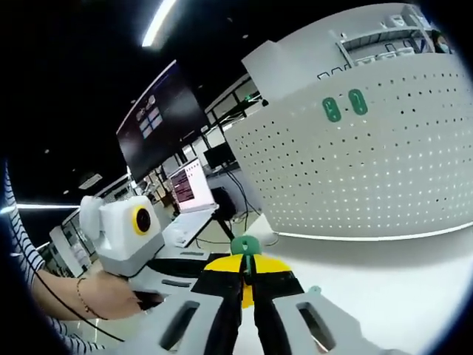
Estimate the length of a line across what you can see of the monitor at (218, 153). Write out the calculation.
True span ≈ 35.1 cm
Endpoints: (215, 146), (222, 163)
Apparent span = √((222 − 215)² + (163 − 146)²) = 18 px
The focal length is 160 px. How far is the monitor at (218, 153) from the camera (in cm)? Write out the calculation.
Distance = focal length × true span / apparent span = 160 × 35.1 / 18 = 312.0 cm
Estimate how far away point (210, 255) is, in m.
0.156
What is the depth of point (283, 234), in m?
0.494
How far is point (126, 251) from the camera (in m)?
0.089
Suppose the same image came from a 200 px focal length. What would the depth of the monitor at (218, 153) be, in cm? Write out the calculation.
Distance = focal length × true span / apparent span = 200 × 35.1 / 18 = 390.0 cm
